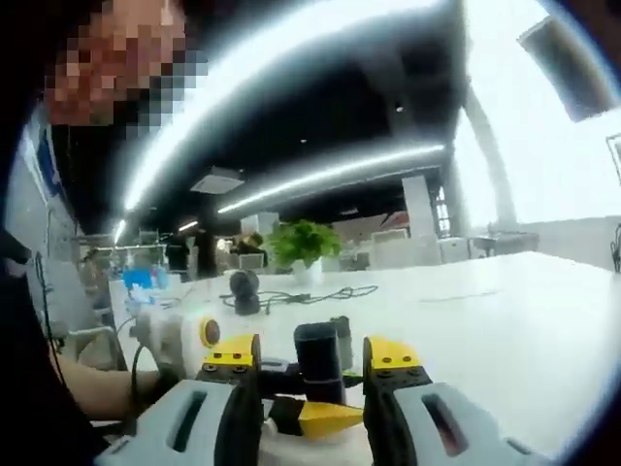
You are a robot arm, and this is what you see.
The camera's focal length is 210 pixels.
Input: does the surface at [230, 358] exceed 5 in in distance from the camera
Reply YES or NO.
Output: NO
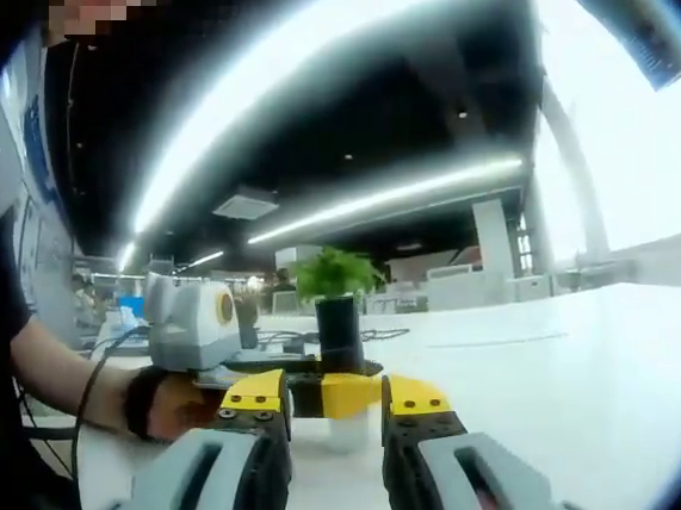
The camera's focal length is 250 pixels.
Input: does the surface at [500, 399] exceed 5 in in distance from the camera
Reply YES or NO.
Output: YES
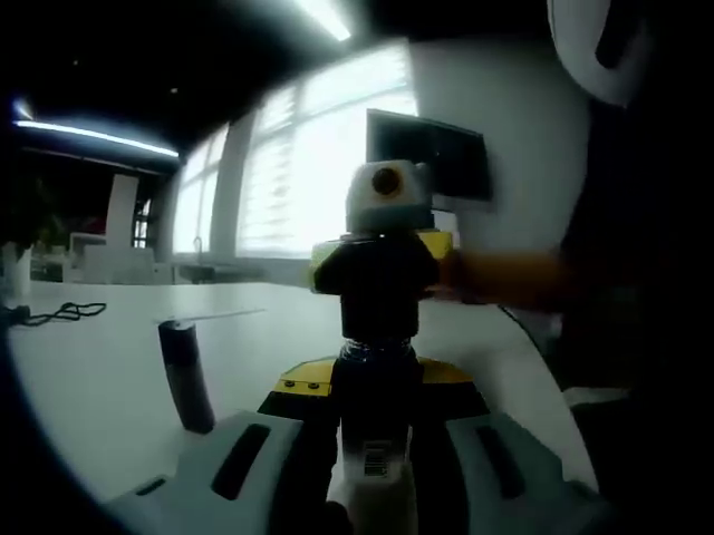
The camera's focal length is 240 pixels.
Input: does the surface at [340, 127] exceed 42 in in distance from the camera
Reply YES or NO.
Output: YES
